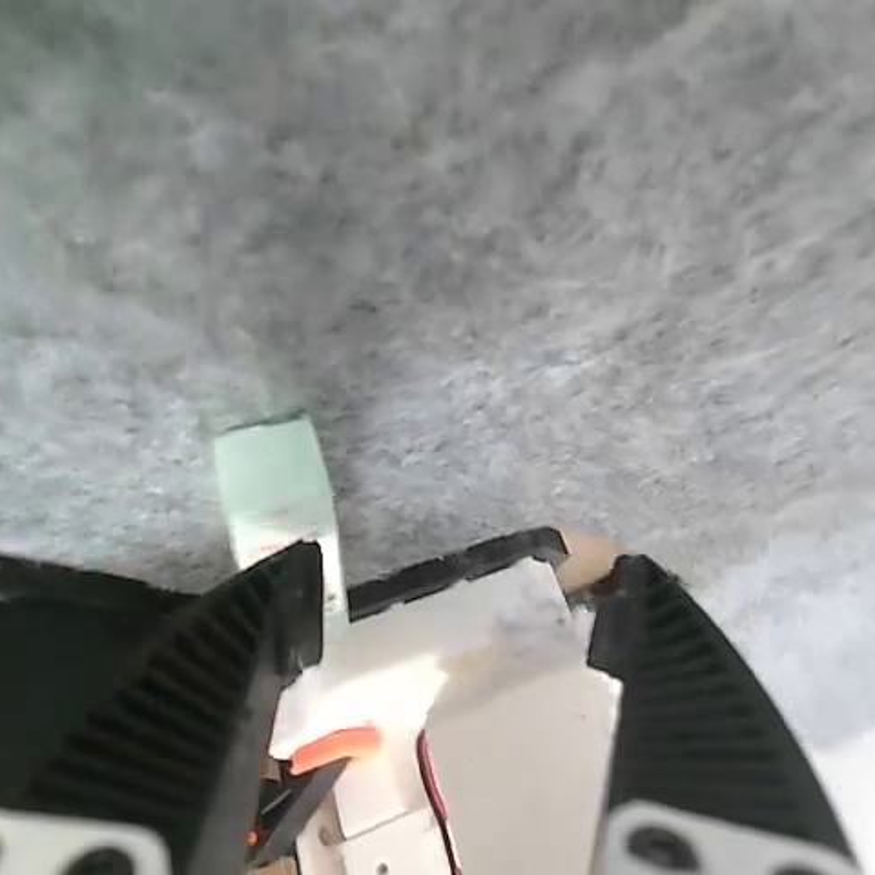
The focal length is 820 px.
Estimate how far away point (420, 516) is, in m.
0.161
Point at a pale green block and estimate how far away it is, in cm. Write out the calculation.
Pixel: (276, 493)
Endpoints: (228, 533), (334, 515)
Apparent size = √((334 − 228)² + (533 − 515)²) = 108 px
Actual size ≈ 1.7 cm
Distance from the camera = focal length × actual size / apparent size = 820 × 1.7 / 108 = 12.9 cm
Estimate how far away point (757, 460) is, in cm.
17.8
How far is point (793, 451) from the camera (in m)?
0.180
